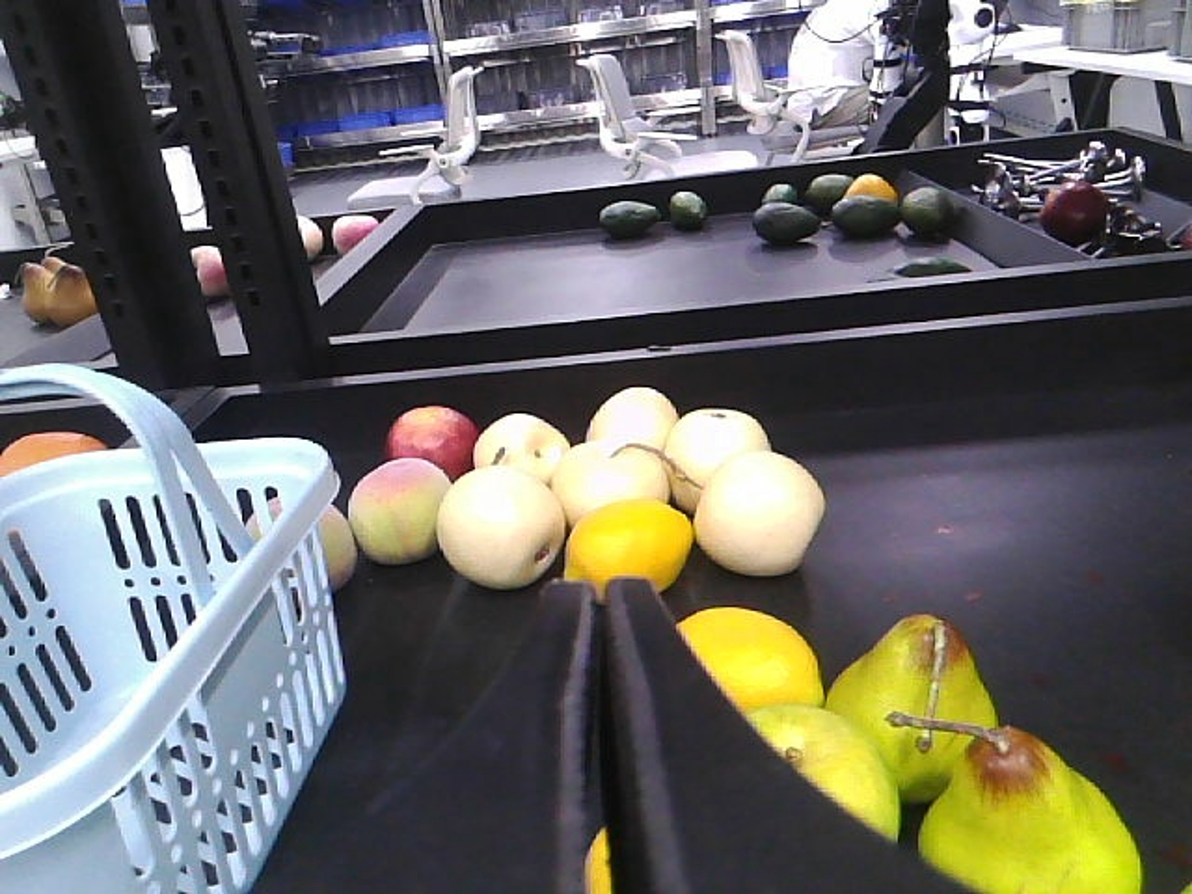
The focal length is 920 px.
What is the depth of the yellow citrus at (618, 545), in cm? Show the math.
Actual size ≈ 8.0 cm
Edges: (567, 545), (691, 545)
Size in pixels = 691 − 567 = 124 px
Depth = focal length × actual size / size in pixels = 920 × 8.0 / 124 = 59.4 cm
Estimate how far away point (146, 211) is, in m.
0.858
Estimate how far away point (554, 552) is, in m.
0.626
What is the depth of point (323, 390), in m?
0.833
